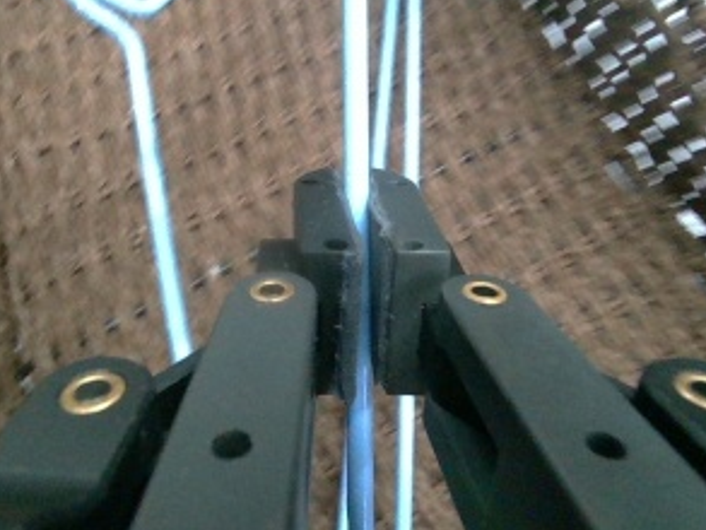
- What's the range from the camera to the spot at pixel [66, 258]?
- ~7.2 inches
- If you measured from the camera, would the spot at pixel [620, 78] or the spot at pixel [143, 302] be closer?
- the spot at pixel [143, 302]
- Report the depth value at the spot at pixel [692, 345].
- ~8.0 inches
- Are the camera and the spot at pixel [545, 246] separated by more than 6 inches?
- yes
- If you stretched a string from the spot at pixel [678, 326] straight to the spot at pixel [545, 246], how long would it be?
- ~2.2 inches
